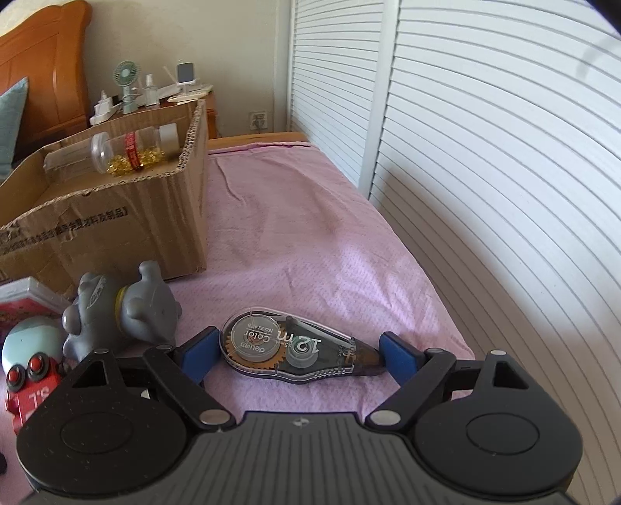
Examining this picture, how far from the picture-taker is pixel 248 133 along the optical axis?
122.5 cm

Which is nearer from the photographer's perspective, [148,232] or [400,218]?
[148,232]

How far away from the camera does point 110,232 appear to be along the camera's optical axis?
140 mm

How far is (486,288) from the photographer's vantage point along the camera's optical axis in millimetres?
344

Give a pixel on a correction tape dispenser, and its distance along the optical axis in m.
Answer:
[294,349], 0.130 m

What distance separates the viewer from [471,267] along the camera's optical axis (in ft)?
1.203

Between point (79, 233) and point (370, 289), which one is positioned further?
point (370, 289)

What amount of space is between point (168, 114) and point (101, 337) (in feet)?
0.978

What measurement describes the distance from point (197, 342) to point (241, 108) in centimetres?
127.7

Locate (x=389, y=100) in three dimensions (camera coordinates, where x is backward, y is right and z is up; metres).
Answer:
(-0.456, 0.165, 0.308)

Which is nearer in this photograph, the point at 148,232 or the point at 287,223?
the point at 148,232

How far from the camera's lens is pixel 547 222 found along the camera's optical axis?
23.0cm

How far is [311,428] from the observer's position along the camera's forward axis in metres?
0.054

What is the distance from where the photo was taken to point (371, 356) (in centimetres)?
13.4

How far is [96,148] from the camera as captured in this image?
0.258 meters

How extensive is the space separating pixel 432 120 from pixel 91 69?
1.257 meters

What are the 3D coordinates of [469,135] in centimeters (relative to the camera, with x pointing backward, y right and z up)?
(-31.2, 22.6, 17.6)

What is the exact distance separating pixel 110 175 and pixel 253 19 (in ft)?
3.524
